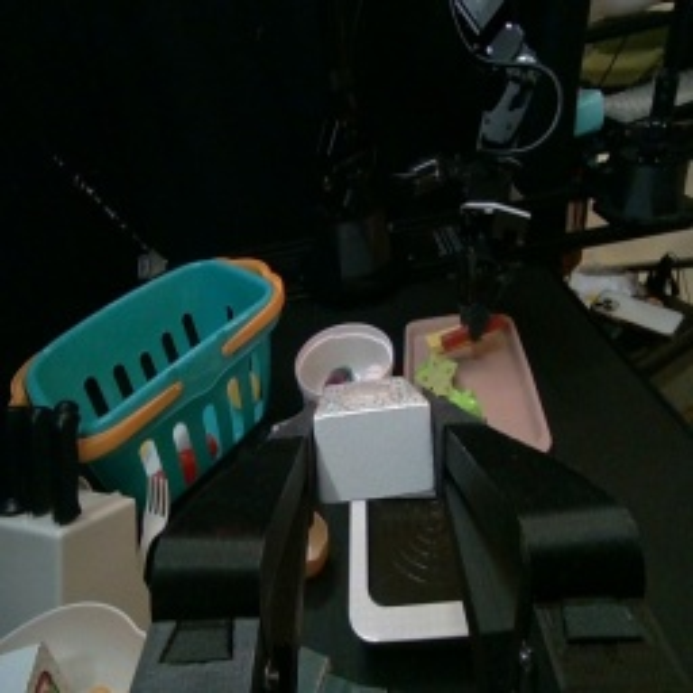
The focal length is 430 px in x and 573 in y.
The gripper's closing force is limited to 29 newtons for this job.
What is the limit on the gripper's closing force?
29 newtons
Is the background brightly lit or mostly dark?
The background is mostly dark, with a few brighter areas on the right.
Along the viewing direction, how far away is the reddish strip at (456,342)? Give it in inches. Just the number.
23.1
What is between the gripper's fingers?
A small white or silvery box-shaped block
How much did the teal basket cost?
Can't tell from the photo
